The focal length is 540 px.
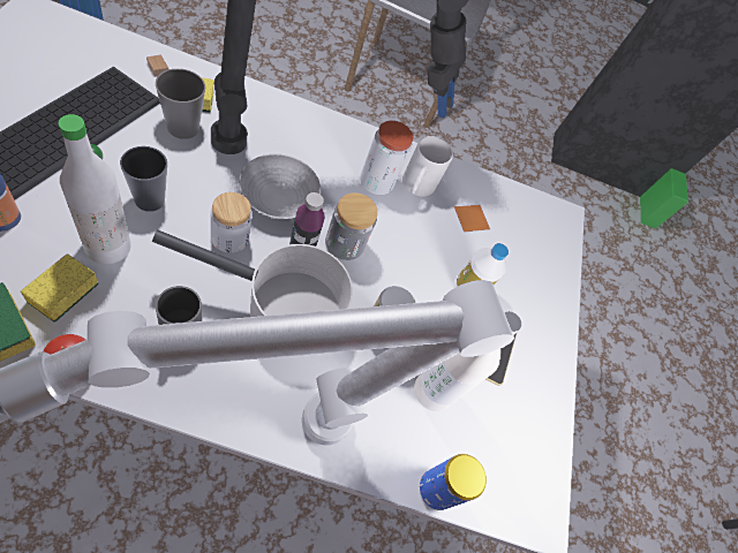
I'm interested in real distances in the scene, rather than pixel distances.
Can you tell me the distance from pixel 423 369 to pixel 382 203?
55.9cm

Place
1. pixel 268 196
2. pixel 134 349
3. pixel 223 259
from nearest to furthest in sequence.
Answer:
pixel 134 349, pixel 223 259, pixel 268 196

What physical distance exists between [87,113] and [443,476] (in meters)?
0.947

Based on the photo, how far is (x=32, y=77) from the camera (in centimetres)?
110.1

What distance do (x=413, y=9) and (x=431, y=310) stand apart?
1.723m

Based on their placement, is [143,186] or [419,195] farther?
[419,195]

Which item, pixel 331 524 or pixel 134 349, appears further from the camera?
pixel 331 524

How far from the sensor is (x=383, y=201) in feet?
3.838

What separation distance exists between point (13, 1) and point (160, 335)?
1.042 m

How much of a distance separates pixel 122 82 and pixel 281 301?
591 mm

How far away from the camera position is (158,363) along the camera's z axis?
0.610m

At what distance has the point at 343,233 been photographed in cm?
99.4

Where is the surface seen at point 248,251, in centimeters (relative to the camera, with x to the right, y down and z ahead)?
(-22.8, -4.7, 102.7)

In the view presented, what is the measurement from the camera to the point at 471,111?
2511 millimetres

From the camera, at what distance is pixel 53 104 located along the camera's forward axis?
3.495ft

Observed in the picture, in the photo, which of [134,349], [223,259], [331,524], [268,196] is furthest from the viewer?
[331,524]

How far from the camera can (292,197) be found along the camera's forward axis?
43.68 inches

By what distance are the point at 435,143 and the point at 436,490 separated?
0.702m

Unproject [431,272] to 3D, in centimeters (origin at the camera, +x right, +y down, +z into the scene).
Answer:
(12.8, -0.8, 110.9)

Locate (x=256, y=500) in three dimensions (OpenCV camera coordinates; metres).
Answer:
(-0.307, 0.613, 1.483)

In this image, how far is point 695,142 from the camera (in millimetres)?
2200

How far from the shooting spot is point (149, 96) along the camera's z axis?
113.1 centimetres
